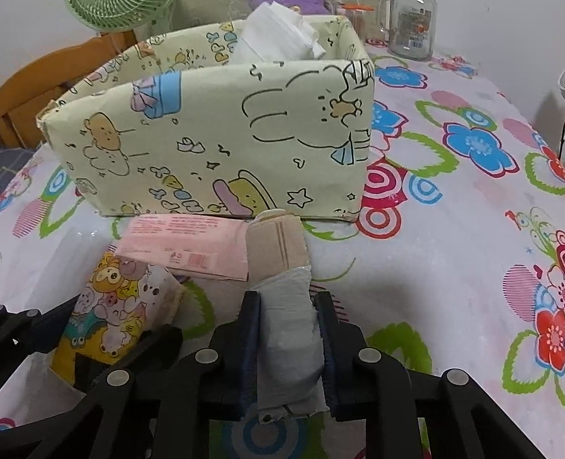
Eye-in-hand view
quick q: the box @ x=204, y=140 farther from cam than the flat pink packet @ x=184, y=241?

no

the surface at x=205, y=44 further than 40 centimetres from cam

no

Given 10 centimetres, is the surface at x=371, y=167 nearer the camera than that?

no

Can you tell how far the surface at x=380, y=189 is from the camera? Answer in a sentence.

From the viewpoint of this photo, the surface at x=380, y=189 is 19.0 centimetres away.

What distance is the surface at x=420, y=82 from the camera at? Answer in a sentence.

The surface at x=420, y=82 has a depth from the camera of 31.6 centimetres.

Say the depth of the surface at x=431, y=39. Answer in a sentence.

From the lens, the surface at x=431, y=39 is about 34.9 centimetres away.

